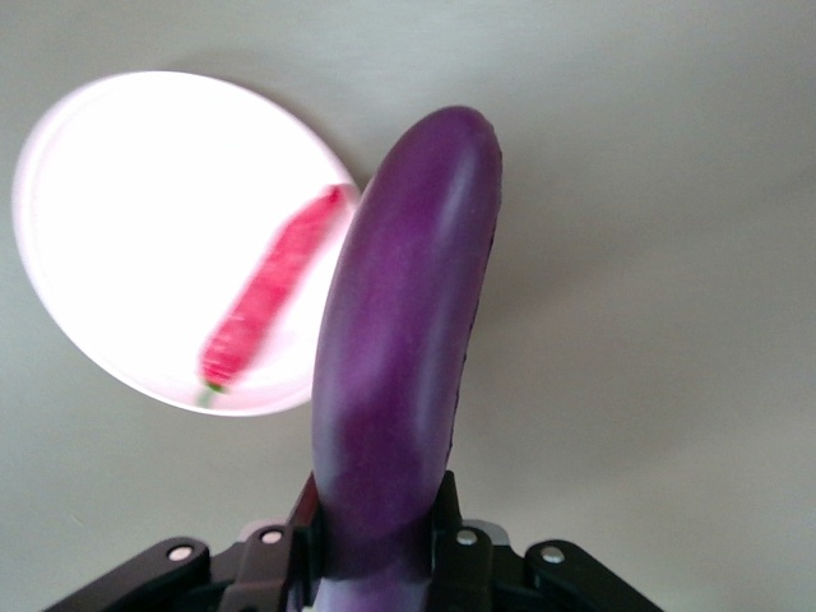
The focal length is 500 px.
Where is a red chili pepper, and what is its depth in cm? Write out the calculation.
Location: (233, 344)
Opposite edges: (255, 273), (290, 296)
Span in pixels = √((290 − 255)² + (296 − 273)²) = 42 px
Physical span ≈ 2.4 cm
Distance from the camera = focal length × physical span / span in pixels = 500 × 2.4 / 42 = 28.6 cm
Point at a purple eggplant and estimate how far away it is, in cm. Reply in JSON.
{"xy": [409, 274], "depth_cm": 10.5}
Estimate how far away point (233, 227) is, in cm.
28.2
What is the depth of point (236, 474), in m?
0.37
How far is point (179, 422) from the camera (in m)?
0.35
